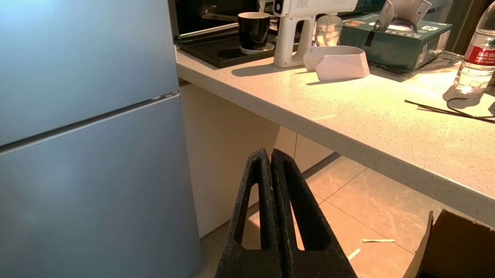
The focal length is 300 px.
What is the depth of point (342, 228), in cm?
147.1
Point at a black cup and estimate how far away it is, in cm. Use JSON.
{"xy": [254, 20], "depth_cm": 81.8}
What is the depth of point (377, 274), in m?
1.269
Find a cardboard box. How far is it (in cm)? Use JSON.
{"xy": [399, 48], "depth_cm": 74.0}
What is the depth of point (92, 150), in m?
0.715
